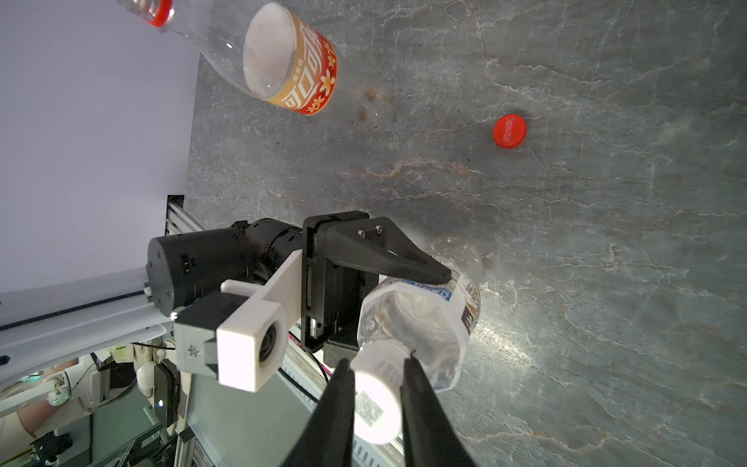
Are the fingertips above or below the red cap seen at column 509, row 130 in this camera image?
Below

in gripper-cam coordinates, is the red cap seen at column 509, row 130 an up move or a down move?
Up

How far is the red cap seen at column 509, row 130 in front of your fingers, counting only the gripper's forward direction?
7.9 inches

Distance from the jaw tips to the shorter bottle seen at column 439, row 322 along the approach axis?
1.6 inches

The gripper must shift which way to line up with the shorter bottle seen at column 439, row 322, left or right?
Right

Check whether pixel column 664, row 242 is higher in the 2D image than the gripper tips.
Yes

